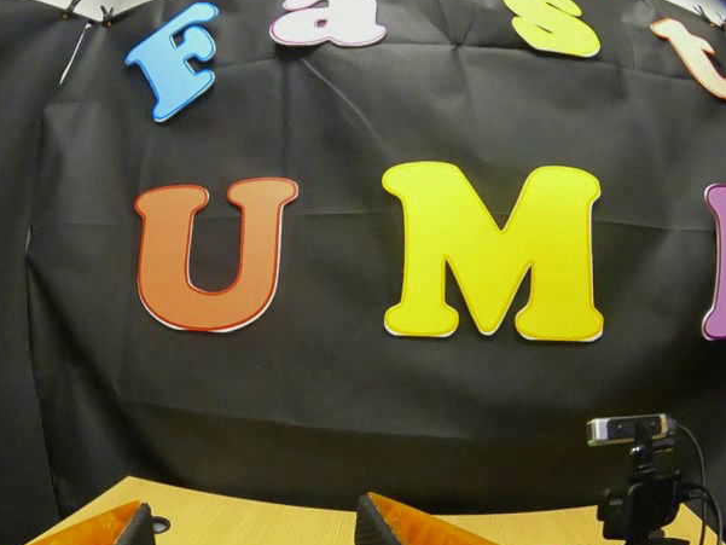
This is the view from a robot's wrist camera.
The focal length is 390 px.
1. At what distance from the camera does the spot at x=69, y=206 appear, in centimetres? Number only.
54.8
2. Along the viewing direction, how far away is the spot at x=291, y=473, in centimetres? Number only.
52.9
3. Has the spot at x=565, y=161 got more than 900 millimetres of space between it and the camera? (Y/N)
N
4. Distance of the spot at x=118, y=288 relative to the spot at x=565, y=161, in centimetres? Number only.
78.9
